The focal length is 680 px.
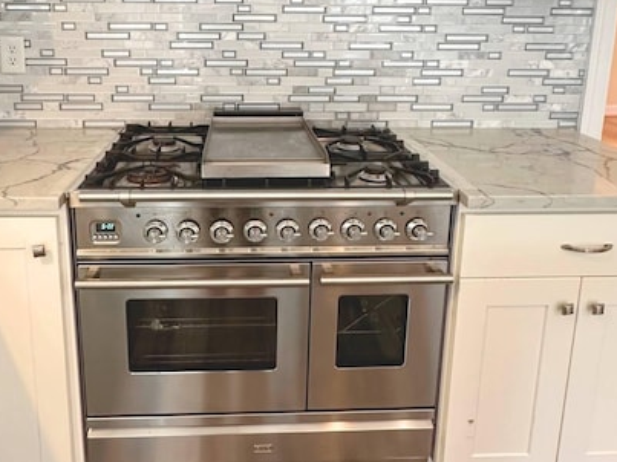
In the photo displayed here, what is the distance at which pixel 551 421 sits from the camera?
1.95 meters

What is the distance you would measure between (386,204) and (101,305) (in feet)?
2.49

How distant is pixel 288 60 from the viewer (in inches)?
90.2

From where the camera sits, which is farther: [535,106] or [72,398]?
[535,106]

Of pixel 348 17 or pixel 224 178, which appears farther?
pixel 348 17

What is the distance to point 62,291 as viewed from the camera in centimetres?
165

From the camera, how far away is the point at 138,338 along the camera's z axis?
1.76m

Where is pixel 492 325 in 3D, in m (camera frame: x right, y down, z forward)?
(0.48, 0.25, 1.84)

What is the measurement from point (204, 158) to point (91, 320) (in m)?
0.50

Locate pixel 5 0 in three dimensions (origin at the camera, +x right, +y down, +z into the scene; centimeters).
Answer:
(-99, -75, 212)

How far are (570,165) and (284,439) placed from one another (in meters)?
1.12

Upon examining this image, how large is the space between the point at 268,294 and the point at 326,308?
0.16 metres

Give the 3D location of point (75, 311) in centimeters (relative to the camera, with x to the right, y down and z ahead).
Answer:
(-59, 21, 170)

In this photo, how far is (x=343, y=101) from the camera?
7.73 ft

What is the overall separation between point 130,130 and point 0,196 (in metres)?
0.68

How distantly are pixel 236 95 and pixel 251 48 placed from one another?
167mm

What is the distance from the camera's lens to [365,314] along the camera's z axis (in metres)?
1.83

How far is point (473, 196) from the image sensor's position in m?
1.69

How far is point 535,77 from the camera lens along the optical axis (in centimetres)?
241

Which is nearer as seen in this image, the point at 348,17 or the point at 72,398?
the point at 72,398

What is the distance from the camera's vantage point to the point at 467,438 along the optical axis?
76.5 inches
